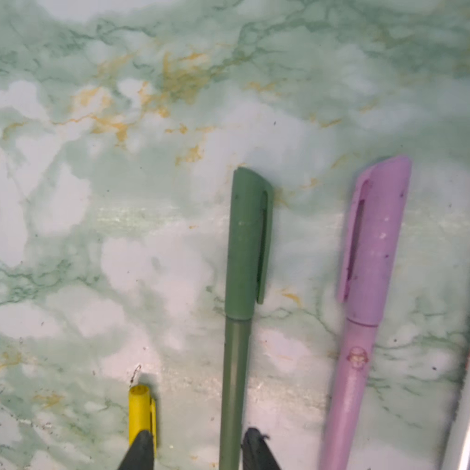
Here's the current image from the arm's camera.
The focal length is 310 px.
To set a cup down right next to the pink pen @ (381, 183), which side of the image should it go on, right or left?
right
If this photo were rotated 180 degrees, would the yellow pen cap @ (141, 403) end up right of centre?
yes
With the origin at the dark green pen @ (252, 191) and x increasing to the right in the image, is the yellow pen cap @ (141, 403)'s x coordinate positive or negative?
negative
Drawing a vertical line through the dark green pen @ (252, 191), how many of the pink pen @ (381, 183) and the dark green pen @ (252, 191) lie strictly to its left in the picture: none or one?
none
